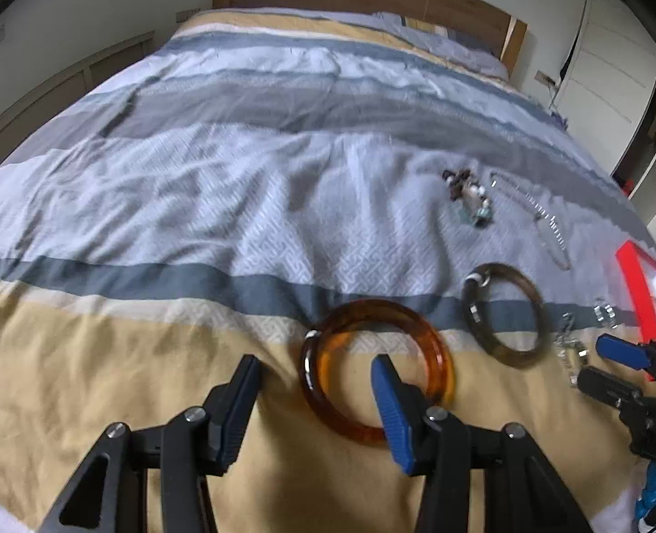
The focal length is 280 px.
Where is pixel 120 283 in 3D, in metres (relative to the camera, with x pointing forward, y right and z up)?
(0.131, -0.121, -0.008)

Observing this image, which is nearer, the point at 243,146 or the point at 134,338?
the point at 134,338

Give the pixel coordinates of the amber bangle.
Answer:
[429, 340]

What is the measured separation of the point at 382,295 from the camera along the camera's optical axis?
154 millimetres

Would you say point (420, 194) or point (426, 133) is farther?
point (426, 133)

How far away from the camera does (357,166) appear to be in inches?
8.77

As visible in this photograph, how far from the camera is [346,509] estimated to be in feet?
0.270

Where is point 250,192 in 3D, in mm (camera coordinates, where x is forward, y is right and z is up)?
(184, -53, 52)

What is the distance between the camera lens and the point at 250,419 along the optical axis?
103 mm

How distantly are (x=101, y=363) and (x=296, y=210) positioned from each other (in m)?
0.151

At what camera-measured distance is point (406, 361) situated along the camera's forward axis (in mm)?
133

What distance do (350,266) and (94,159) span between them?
285 millimetres

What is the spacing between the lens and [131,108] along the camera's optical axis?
286 mm

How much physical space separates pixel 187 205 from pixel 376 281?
0.136m

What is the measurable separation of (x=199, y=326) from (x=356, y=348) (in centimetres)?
7.9

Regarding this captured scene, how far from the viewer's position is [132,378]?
10.6 cm

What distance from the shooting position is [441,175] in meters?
0.240

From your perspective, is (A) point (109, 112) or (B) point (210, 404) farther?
(A) point (109, 112)
